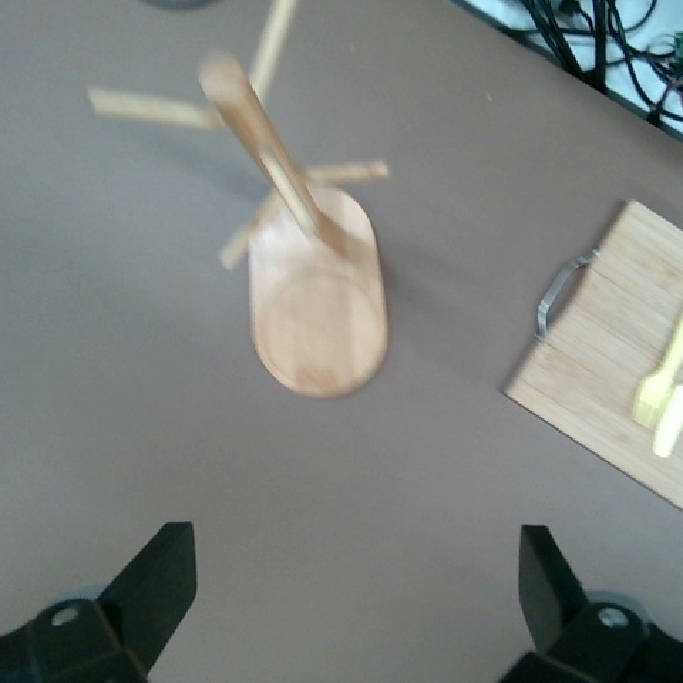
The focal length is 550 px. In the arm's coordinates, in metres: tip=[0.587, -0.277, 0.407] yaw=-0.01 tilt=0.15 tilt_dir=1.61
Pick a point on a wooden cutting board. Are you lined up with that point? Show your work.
Wooden cutting board: pixel (581, 376)
Going straight down, the gripper lands at: (386, 431)
Error right in the picture ~ 0.199 m
Error up in the picture ~ 0.053 m
Picture right, in the arm's axes = (cos(yaw), sin(yaw)) = (cos(-0.01), sin(-0.01)) = (1.000, -0.010)
Picture up, in the arm's axes = (-sin(yaw), cos(yaw)) = (0.010, 1.000)
Move = error right * picture right + error up * picture up = 0.199 * (1.000, -0.010) + 0.053 * (0.010, 1.000) = (0.200, 0.051) m
Goal = tip + move = (0.587, -0.277) + (0.200, 0.051) = (0.787, -0.226) m
Length of the move = sqrt(0.200**2 + 0.051**2) = 0.206 m
Lined up (within 0.02 m)? 0.206 >= 0.02, so no
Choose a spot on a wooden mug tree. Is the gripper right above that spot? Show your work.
Wooden mug tree: pixel (319, 309)
Going straight down, the gripper lands at: (386, 431)
Error right in the picture ~ -0.066 m
Error up in the picture ~ 0.128 m
Picture right, in the arm's axes = (cos(yaw), sin(yaw)) = (cos(-0.01), sin(-0.01)) = (1.000, -0.010)
Picture up, in the arm's axes = (-sin(yaw), cos(yaw)) = (0.010, 1.000)
Move = error right * picture right + error up * picture up = -0.066 * (1.000, -0.010) + 0.128 * (0.010, 1.000) = (-0.065, 0.129) m
Goal = tip + move = (0.587, -0.277) + (-0.065, 0.129) = (0.522, -0.148) m
Length of the move = sqrt((-0.065)**2 + 0.129**2) = 0.144 m
Lined up (within 0.02 m)? 0.144 >= 0.02, so no
